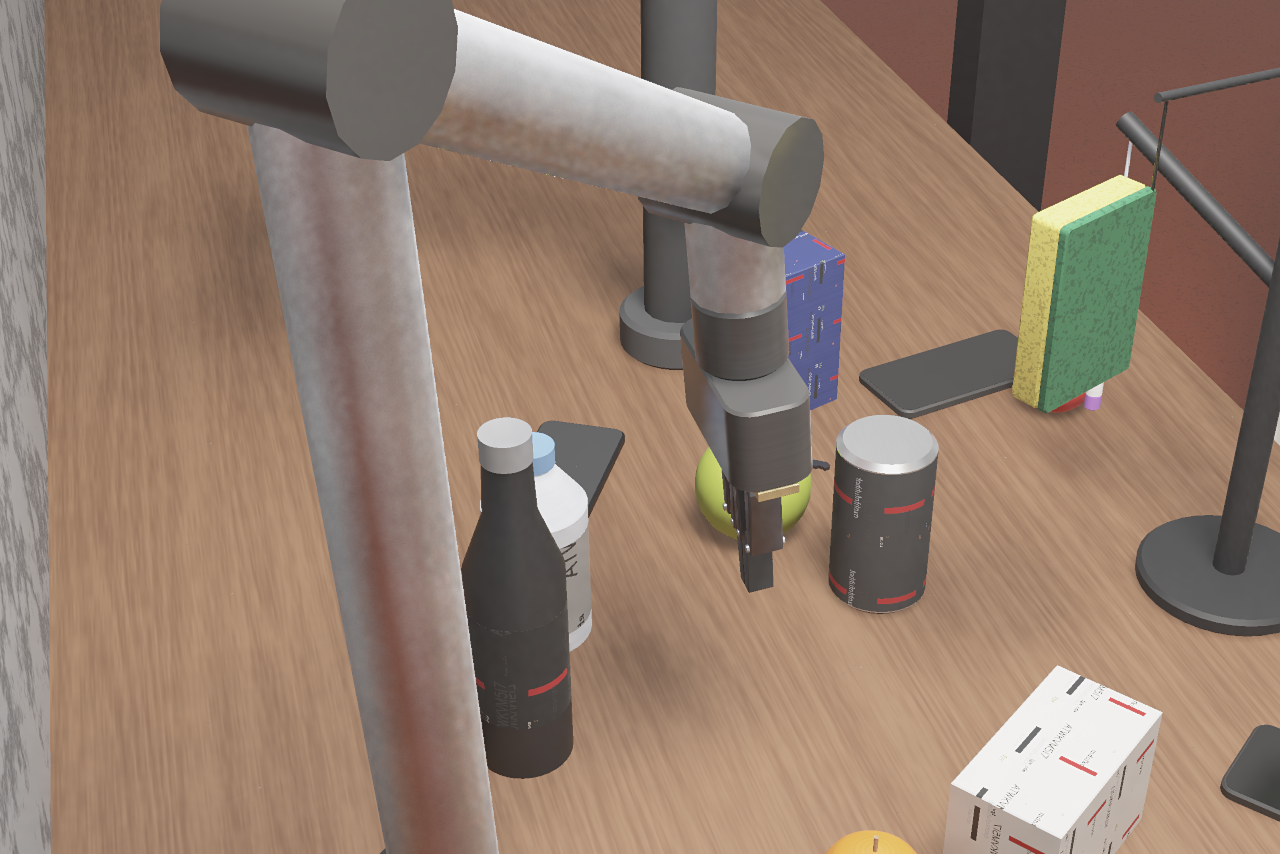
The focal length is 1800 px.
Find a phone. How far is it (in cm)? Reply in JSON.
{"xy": [945, 374], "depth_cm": 144.6}
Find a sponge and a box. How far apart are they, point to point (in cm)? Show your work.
Sponge: at (1082, 292), depth ≈ 96.1 cm
Box: at (1057, 774), depth ≈ 96.4 cm
Offset across the image ≈ 25.8 cm
Depth offset = 96.4 - 96.1 = 0.3 cm
Straight-line distance = sqrt(offset across the image^2 + depth offset^2) = sqrt(25.8^2 + 0.3^2) = 25.8 cm
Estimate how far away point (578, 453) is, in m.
1.36
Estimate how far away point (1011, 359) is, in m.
1.46
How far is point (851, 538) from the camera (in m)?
1.18
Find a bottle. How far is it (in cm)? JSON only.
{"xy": [517, 613], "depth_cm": 101.4}
